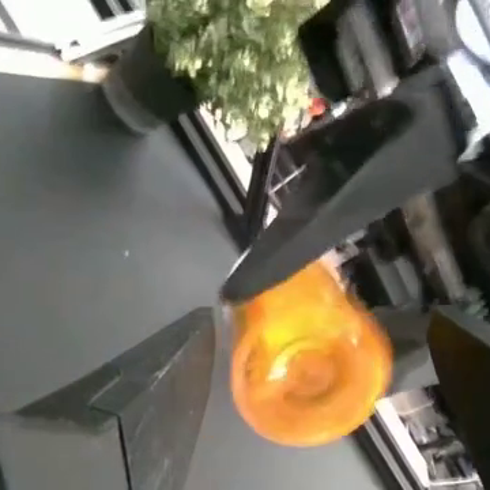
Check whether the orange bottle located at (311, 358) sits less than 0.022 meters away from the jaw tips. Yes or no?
yes
